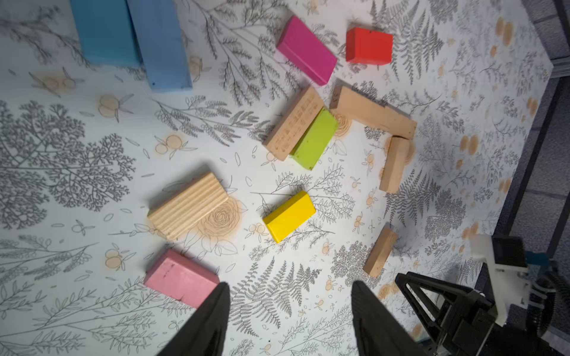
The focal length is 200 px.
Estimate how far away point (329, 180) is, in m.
0.256
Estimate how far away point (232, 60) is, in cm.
17.8
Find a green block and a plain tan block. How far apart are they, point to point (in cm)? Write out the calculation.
Green block: at (314, 138), depth ~ 21.6 cm
Plain tan block: at (293, 123), depth ~ 20.2 cm
Difference in the image plane ~ 2.7 cm
Depth difference = 21.6 - 20.2 = 1.4 cm
Straight-line distance = sqrt(difference in the image plane**2 + depth difference**2) = sqrt(2.7**2 + 1.4**2) = 3.0 cm
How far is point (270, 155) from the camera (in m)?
0.213
